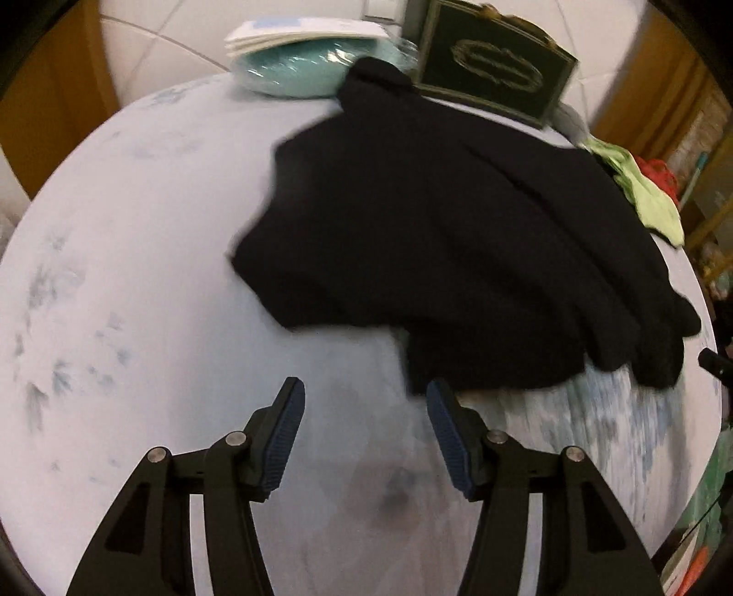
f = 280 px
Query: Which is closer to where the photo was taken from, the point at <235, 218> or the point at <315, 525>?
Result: point at <315, 525>
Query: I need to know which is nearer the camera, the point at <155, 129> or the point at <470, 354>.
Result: point at <470, 354>
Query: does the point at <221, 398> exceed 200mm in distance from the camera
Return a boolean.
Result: false
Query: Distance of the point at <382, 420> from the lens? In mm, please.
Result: 140
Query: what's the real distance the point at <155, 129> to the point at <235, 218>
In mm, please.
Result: 276
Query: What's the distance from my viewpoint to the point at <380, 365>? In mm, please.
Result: 153
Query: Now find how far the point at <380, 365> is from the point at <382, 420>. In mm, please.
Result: 30
